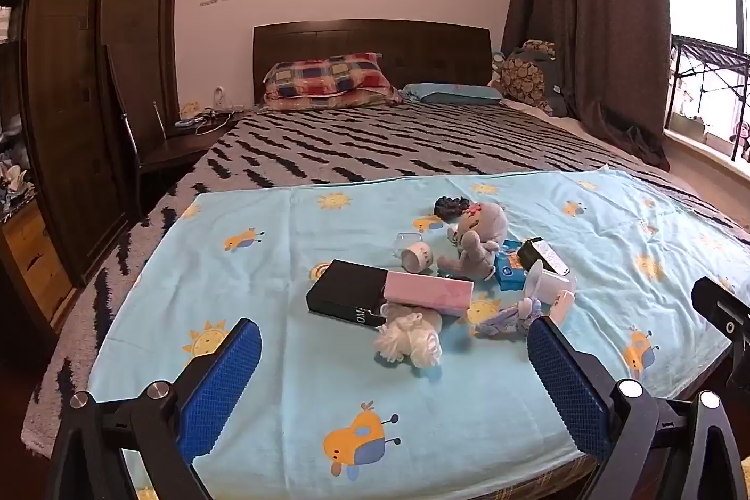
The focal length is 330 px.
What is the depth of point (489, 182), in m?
0.642
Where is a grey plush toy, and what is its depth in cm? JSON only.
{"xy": [475, 236], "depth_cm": 34.0}
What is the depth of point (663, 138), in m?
1.023
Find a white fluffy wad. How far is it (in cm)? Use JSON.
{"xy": [413, 341], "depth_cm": 26.2}
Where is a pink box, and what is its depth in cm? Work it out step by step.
Position in the image: (427, 292)
Edge pixels: (385, 286), (471, 300)
Size in pixels = √((471 − 385)² + (300 − 286)²) = 87 px
Real size ≈ 7.4 cm
Depth = focal length × real size / size in pixels = 330 × 7.4 / 87 = 28.1 cm
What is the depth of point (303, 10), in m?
1.545
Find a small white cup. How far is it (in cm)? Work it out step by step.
Position in the image: (415, 255)
Edge pixels: (401, 265), (431, 250)
Size in pixels = √((431 − 401)² + (265 − 250)²) = 34 px
Real size ≈ 4.0 cm
Depth = focal length × real size / size in pixels = 330 × 4.0 / 34 = 38.8 cm
